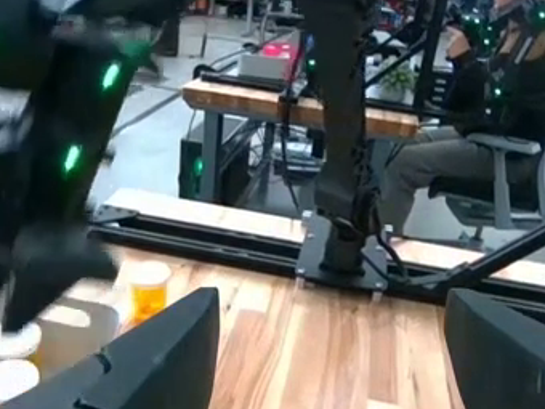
- Which object has the greater depth, the point at (31, 105) or the seated person located at (500, 109)?
- The seated person located at (500, 109).
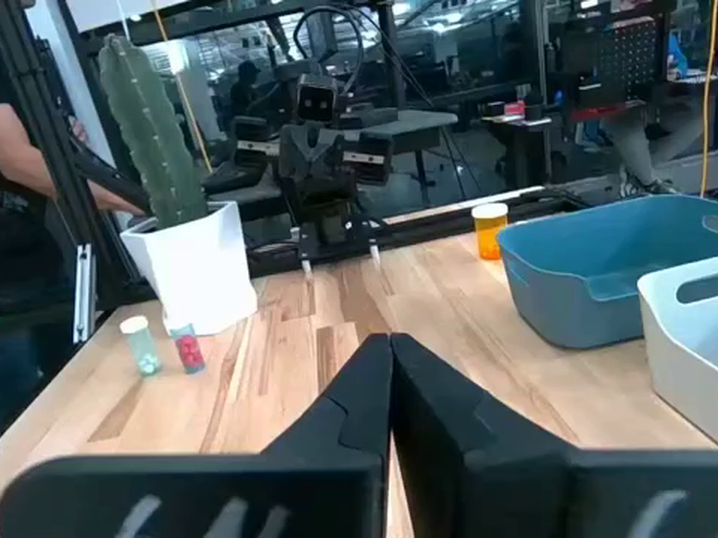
- Which object has the greater depth, the teal bin located at (623, 269) or the point at (696, 446)?
- The teal bin located at (623, 269).
